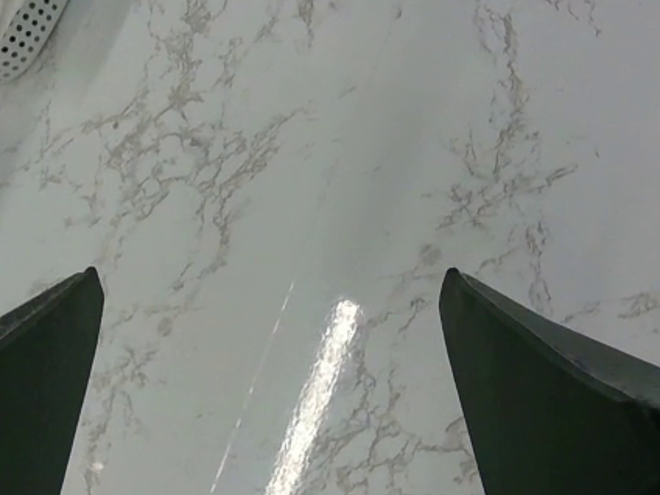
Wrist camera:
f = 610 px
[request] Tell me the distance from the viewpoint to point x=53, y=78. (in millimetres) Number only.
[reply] 526
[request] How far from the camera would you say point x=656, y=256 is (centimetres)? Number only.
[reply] 34.2
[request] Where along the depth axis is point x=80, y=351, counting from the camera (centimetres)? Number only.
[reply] 13.3
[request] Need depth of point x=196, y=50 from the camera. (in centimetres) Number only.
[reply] 47.5
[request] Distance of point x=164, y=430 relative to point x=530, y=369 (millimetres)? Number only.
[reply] 365
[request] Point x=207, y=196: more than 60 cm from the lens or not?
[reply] No.
